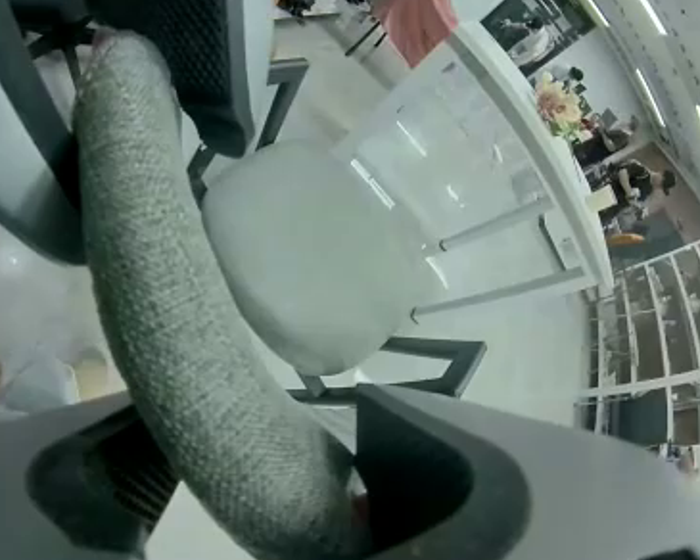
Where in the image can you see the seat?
(315, 242)

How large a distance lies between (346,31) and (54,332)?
258.6cm

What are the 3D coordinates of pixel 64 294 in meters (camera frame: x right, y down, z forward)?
(-0.785, 0.070, 0.562)

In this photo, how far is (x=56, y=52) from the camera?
0.499 metres

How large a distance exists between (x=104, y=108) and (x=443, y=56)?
0.773 metres

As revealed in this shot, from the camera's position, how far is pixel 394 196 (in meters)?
1.525

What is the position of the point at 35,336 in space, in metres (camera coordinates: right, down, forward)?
(-0.813, 0.192, 0.484)

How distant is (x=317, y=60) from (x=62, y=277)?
1752 millimetres

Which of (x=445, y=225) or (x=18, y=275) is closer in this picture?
(x=18, y=275)

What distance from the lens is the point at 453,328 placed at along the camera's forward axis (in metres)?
1.593

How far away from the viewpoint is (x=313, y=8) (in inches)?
48.64

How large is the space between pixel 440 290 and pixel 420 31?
151.5 centimetres

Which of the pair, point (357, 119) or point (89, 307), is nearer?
point (89, 307)

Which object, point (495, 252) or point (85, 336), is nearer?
point (85, 336)

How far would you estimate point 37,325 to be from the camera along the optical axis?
0.494 metres

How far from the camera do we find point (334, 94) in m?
1.458

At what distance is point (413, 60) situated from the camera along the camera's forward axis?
158.0cm

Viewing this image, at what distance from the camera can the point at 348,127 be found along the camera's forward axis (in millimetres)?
1449
